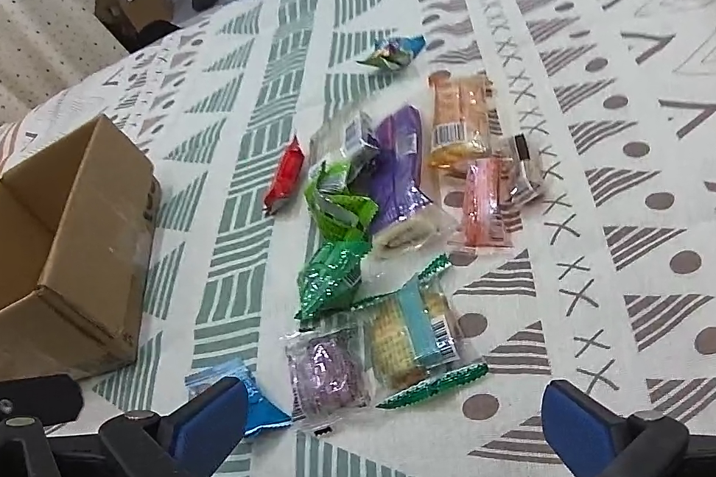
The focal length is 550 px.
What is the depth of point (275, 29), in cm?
60.6
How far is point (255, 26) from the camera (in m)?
0.631
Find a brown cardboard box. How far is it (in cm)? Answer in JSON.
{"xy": [46, 294], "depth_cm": 29.1}
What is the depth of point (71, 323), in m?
0.309
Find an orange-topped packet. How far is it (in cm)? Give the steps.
Location: (459, 99)
Opposite edges: (434, 119), (488, 119)
Size in the image = 488 - 434 = 54 px
True size ≈ 3.7 cm
Distance from the camera = focal length · true size / size in the image = 550 · 3.7 / 54 = 37.7 cm
